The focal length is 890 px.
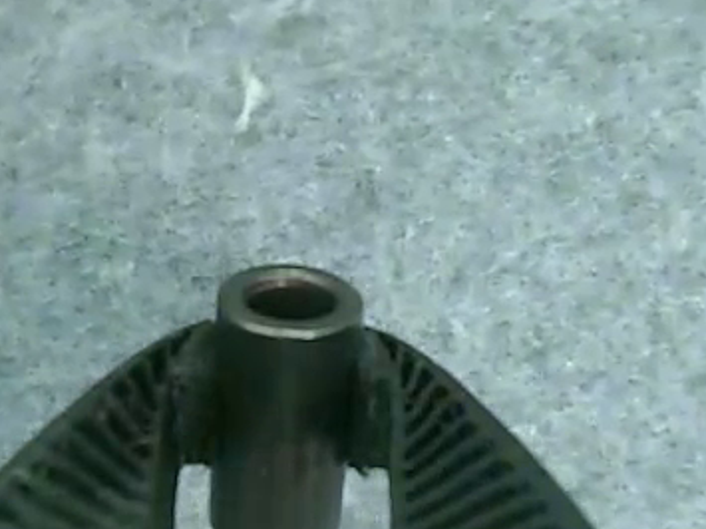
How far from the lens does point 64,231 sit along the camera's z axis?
6.62 inches

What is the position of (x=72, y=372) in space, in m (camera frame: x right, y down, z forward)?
(-0.053, 0.020, 0.170)

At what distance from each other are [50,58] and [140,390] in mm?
84

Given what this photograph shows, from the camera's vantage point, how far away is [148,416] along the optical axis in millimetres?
106

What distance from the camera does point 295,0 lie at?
6.44 inches

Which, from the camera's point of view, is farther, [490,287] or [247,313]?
[490,287]

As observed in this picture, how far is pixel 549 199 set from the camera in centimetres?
16.5

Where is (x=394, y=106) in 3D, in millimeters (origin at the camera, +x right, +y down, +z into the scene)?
(8, -29, 165)

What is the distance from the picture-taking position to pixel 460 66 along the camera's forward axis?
164 mm

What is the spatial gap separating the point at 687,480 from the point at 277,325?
95mm

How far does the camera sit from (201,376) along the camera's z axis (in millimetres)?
114

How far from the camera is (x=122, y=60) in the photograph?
0.17 m

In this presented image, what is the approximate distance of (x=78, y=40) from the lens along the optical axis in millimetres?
165

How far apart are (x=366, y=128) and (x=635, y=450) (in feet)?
0.25

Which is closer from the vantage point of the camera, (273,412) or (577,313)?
(273,412)

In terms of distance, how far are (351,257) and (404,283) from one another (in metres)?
0.01

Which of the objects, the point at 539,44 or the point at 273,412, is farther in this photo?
the point at 539,44

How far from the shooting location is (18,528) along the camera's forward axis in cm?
8.7

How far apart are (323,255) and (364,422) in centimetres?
5.4

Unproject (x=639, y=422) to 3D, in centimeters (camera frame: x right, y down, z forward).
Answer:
(5.2, 2.8, 16.7)

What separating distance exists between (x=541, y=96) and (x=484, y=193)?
21 millimetres
